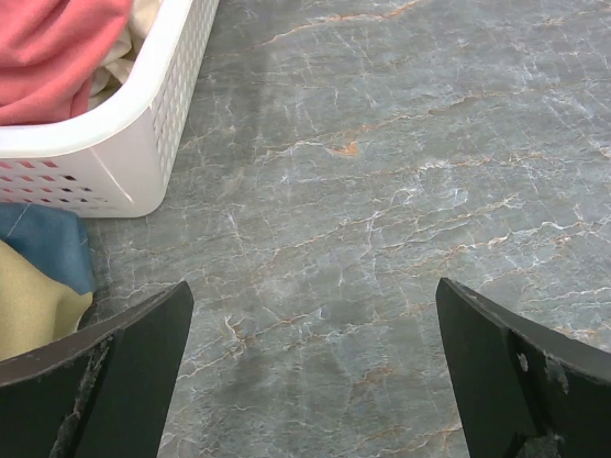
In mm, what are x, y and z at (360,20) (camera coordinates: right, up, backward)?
(47, 176, -363)

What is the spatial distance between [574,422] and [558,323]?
0.173m

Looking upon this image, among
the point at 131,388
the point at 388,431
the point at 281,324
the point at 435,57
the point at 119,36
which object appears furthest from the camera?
the point at 435,57

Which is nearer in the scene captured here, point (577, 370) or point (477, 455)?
point (577, 370)

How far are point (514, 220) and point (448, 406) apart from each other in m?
0.118

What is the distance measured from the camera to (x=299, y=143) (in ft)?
0.956

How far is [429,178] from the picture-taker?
0.271 metres

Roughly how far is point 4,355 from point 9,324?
11 millimetres

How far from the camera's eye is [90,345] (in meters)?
0.090

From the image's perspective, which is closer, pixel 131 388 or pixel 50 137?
pixel 131 388

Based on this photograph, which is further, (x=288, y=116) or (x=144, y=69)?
(x=288, y=116)

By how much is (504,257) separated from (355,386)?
111mm

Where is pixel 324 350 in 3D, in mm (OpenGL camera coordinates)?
(10, -61, -215)

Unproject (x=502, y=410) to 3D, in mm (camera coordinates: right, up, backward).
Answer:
(45, -42, -96)

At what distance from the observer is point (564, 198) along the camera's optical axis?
0.258 metres

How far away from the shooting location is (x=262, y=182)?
274 mm

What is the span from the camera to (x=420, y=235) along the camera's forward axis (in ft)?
0.814

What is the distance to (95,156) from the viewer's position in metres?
0.184

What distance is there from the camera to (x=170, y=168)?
10.44 inches

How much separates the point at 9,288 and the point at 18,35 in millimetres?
133

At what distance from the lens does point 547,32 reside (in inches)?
13.62

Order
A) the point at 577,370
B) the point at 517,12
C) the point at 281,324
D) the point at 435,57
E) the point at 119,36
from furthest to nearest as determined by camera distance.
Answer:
the point at 517,12 → the point at 435,57 → the point at 119,36 → the point at 281,324 → the point at 577,370

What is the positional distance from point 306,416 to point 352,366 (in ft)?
0.106
